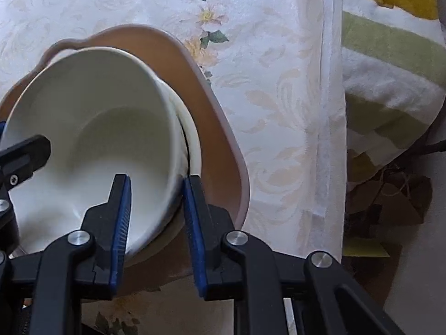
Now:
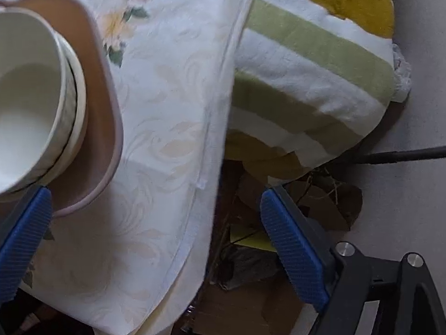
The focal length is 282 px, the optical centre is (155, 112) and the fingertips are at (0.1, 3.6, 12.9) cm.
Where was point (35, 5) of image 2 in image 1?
[113, 42]
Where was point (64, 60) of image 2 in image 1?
[166, 96]
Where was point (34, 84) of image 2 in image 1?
[127, 133]
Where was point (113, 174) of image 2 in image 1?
[246, 211]
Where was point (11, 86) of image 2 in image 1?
[98, 135]
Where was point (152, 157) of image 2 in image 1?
[259, 189]
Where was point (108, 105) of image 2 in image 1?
[222, 138]
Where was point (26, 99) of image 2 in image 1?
[120, 150]
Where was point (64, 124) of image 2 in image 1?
[184, 162]
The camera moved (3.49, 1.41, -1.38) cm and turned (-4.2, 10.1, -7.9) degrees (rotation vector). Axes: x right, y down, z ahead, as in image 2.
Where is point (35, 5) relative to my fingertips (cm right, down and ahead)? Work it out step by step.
Same point in image 1: (113, 42)
Lens distortion: too large to triangulate
Depth by eye ≈ 17.3 cm
Right of the camera ≈ -8.3 cm
Down from the camera ≈ -7.4 cm
From the fingertips = (right, down, depth) − fingertips = (-8.3, -7.4, 17.3) − (0.1, 3.6, 12.9) = (-8.4, -11.0, 4.4) cm
If I closed now, would that point be between the fingertips? no
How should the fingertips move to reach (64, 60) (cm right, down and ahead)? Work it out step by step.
Same point in image 1: (166, 96)
Lens distortion: too large to triangulate
Depth by eye ≈ 13.6 cm
Right of the camera ≈ -4.6 cm
Down from the camera ≈ -2.6 cm
From the fingertips = (right, down, depth) − fingertips = (-4.6, -2.6, 13.6) − (0.1, 3.6, 12.9) = (-4.7, -6.2, 0.7) cm
If I closed now, would that point be between the fingertips? no
